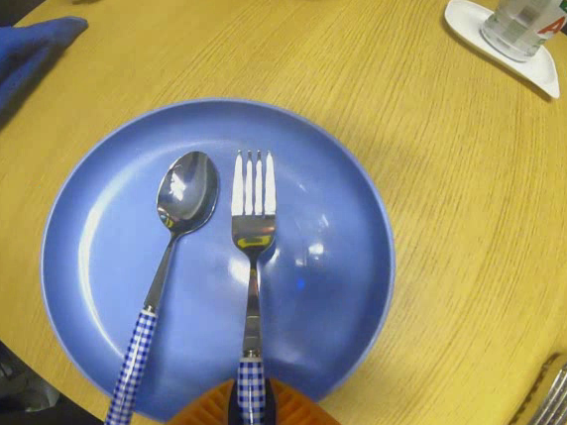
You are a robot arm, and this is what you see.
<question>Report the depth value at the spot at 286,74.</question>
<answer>22.7 centimeters</answer>
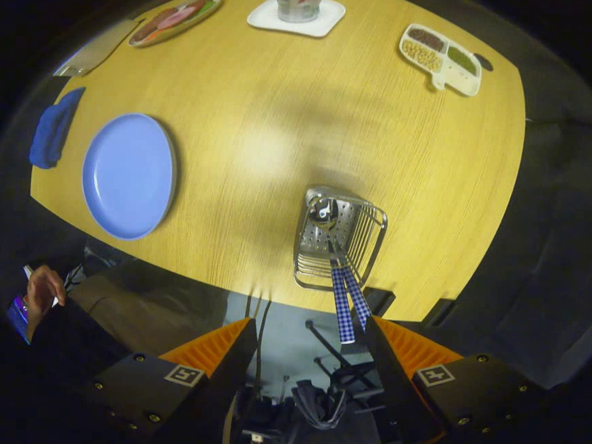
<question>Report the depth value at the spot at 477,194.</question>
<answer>29.3 centimeters</answer>
